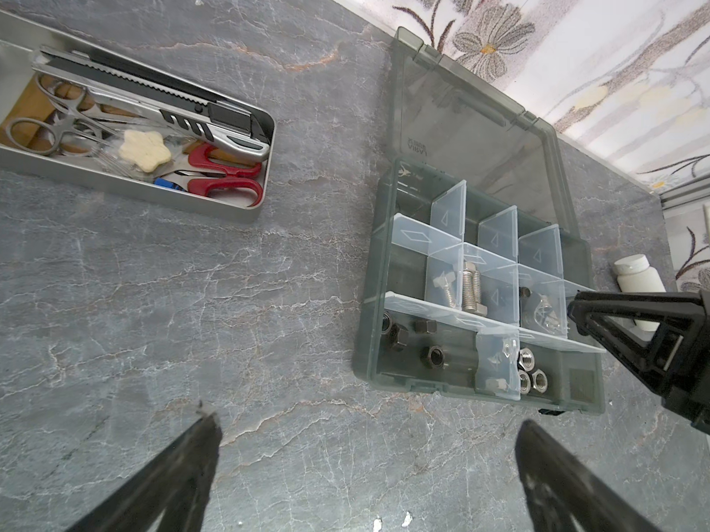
z offset the white bottle at pixel (639, 276) from the spot at (206, 295) - 8.1 inches
deeper object, the spot at (309, 118) vs the spot at (686, 370) - The spot at (309, 118)
depth of the steel tray at pixel (249, 214) - 9.2 inches
closer: the spot at (611, 202) or the spot at (23, 291) - The spot at (23, 291)
